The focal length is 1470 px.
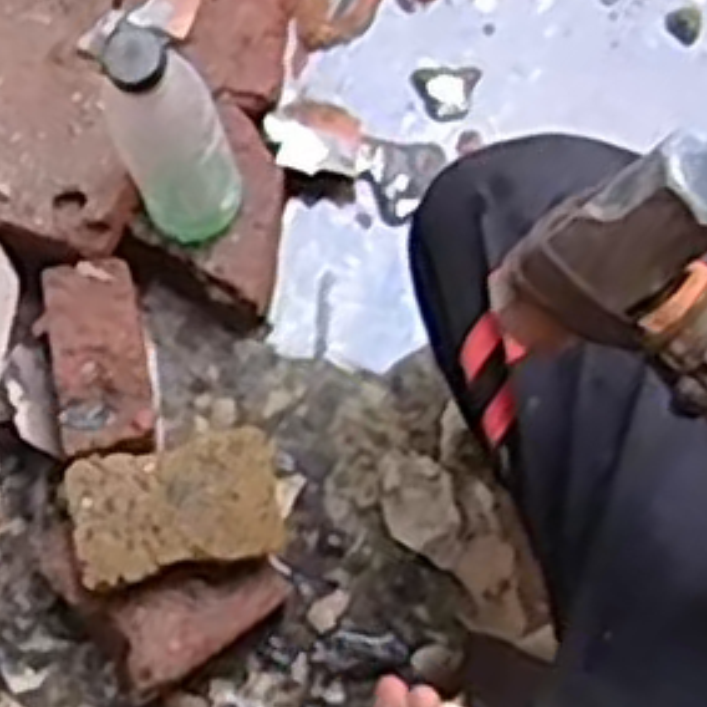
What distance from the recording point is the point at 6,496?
84.6cm

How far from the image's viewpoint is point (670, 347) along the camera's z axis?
51.4 cm

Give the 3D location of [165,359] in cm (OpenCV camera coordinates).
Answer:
(-11.2, 0.4, 87.8)

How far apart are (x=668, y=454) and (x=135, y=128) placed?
1.036 ft

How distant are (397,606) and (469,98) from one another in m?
0.313

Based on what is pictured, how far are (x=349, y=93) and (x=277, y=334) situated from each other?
161 mm

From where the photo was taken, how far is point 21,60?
0.876 meters

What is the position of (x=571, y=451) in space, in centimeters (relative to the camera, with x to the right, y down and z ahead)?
(9.0, 4.0, 63.2)

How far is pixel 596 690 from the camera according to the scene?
1.969ft

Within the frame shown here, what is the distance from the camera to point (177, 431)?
873 mm

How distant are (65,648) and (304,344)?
8.77 inches

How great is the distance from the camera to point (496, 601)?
0.849 metres

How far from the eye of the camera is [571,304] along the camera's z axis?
521mm

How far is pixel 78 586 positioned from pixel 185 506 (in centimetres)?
6.9

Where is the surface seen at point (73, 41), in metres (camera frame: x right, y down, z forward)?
(-0.172, -0.192, 0.884)

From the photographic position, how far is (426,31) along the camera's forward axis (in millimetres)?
933

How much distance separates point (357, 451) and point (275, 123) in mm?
207

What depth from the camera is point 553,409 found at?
2.094 feet
